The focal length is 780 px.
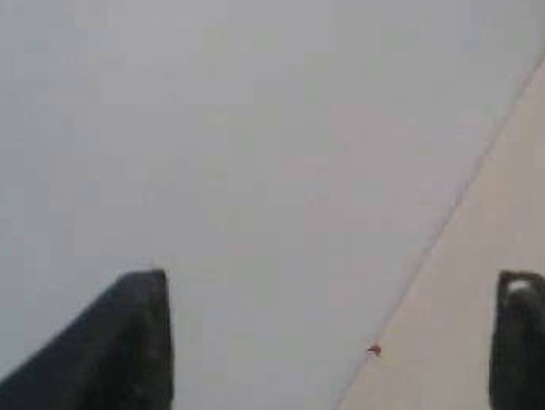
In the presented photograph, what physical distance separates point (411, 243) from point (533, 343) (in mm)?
344

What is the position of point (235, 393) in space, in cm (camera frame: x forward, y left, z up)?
(46.3, 2.0, -10.5)

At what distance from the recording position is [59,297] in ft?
1.286

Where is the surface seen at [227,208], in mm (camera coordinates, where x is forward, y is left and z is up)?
(400, 23, -1)

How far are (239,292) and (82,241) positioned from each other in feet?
0.300

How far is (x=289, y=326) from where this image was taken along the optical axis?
451 millimetres

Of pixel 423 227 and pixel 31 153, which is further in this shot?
pixel 423 227

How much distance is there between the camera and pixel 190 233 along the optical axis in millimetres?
401

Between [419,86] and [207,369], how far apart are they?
19.3 centimetres

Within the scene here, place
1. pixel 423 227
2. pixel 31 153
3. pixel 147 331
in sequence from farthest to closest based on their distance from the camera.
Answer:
pixel 423 227 → pixel 31 153 → pixel 147 331

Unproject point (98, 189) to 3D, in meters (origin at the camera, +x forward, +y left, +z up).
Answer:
(0.370, 0.080, 0.008)

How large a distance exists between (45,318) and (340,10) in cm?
20.4

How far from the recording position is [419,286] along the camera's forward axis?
0.444 meters

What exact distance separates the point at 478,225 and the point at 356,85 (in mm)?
98

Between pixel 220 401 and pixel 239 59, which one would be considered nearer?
pixel 239 59

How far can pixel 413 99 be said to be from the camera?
15.94 inches

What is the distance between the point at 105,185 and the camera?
371 mm

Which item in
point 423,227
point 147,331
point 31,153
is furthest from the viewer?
point 423,227

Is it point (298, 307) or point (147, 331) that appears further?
point (298, 307)

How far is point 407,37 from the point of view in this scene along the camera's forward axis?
38.7 centimetres

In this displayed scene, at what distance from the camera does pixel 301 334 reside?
458 mm

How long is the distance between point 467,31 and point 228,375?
0.754 ft

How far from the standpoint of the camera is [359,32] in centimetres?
37.7
